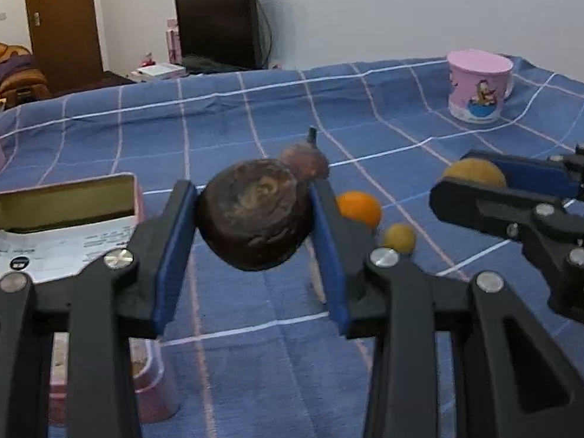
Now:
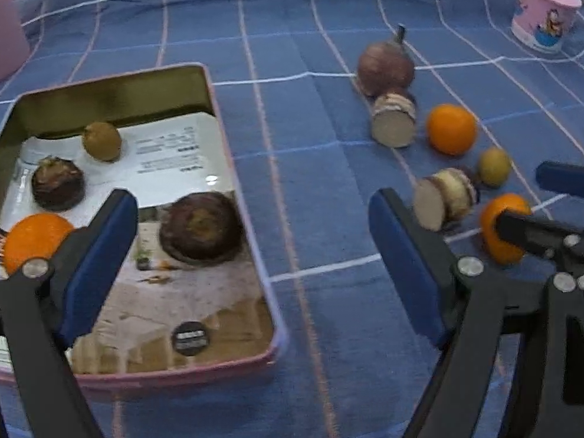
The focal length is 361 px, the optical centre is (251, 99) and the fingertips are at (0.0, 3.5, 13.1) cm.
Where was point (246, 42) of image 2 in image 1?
[186, 155]
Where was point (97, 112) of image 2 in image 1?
[55, 212]
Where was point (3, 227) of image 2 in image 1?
out of view
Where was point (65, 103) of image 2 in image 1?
[29, 204]
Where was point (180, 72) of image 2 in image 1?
[119, 180]
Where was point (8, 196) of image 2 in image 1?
out of view
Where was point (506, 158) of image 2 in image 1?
[407, 230]
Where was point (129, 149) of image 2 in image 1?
[79, 243]
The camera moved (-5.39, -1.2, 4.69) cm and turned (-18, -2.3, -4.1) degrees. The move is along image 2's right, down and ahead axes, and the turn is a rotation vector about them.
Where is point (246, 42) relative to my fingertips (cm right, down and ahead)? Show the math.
Same point in image 1: (186, 155)
Lens distortion: small
Corrected for the turn = (186, 155) rotated by (18, 2.3, 4.1) degrees = (201, 36)
Shift in x = 201 - 246 = -45 px
Pixels from centre = 201 - 251 = -50 px
Depth = (focal length * move right - pixels from centre * move ahead) / shift = (361 * (-5.39) - (-50) * 4.69) / (-45) = (-1945.79 - (-234.5)) / (-45) = -1711.29 / (-45) = 38.0 cm
Right of the camera = (x - centre x) * depth / focal length = (246 - 251) * 38.0 / 361 = -0.5 cm
Down from the camera = (y - centre y) * depth / focal length = (42 - 99) * 38.0 / 361 = -6.0 cm
From the fingertips = (right, down, depth) - fingertips = (-0.5, -6.0, 38.0) - (0.0, 3.5, 13.1) = (-0.5, -9.5, 24.9) cm
If I closed now, would that point be between the fingertips? no
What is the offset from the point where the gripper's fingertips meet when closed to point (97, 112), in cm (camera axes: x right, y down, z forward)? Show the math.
Same point in image 1: (55, 212)
Lens distortion: too large to triangulate
Depth ~ 25.6 cm
Right of the camera ~ -11.7 cm
Down from the camera ~ 1.0 cm
From the fingertips = (right, down, depth) - fingertips = (-11.7, 1.0, 25.6) - (0.0, 3.5, 13.1) = (-11.7, -2.5, 12.5) cm
If I closed now, would that point be between the fingertips? no
